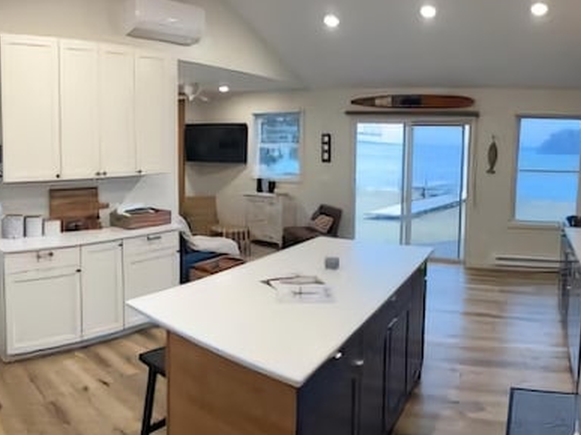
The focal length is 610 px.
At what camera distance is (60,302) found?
14.2ft

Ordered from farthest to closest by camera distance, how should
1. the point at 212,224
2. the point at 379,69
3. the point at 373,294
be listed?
1. the point at 212,224
2. the point at 379,69
3. the point at 373,294

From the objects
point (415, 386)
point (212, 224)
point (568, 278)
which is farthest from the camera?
point (212, 224)

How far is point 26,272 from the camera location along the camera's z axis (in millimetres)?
4113

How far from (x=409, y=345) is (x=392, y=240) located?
16.6 ft

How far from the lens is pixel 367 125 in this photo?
27.8 ft

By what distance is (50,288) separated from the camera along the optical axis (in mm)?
4252

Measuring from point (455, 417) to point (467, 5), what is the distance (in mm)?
3962

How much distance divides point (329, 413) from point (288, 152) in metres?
7.04

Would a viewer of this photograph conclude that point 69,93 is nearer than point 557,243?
Yes

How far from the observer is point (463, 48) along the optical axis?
6.85 m

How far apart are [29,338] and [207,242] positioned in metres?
2.26

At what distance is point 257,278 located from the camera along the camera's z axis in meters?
3.12

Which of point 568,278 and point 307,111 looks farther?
point 307,111

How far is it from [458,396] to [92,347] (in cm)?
265

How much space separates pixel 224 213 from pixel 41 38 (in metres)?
5.57

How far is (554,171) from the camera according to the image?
7961 millimetres

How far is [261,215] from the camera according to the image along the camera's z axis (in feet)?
29.6

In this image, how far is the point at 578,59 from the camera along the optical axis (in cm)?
673

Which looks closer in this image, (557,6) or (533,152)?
(557,6)

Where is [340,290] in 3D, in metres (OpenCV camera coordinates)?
(0.23, 0.35, 2.96)

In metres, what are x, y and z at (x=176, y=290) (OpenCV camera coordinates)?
(-0.54, 0.34, 2.81)

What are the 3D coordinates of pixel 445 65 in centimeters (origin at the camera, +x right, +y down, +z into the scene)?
(177, -177, 731)
